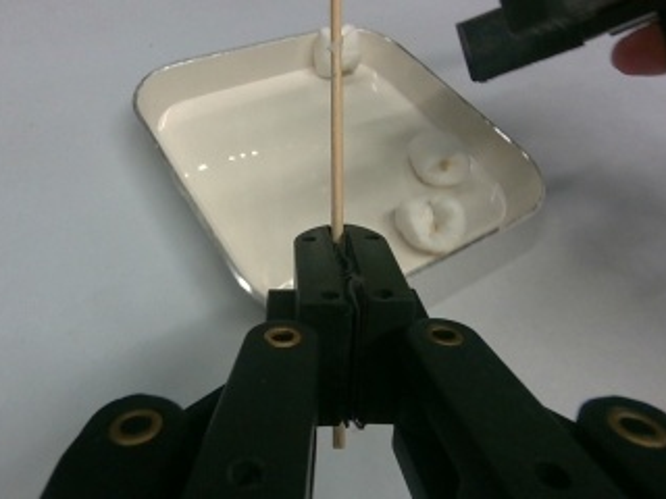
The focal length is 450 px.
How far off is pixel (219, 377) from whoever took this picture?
0.151 m.
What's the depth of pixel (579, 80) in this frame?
0.306 m.
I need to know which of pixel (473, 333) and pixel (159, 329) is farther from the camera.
Pixel (159, 329).
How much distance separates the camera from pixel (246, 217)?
0.190 m.
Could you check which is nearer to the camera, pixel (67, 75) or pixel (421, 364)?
Pixel (421, 364).
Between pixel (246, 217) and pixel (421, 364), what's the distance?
0.136 m.
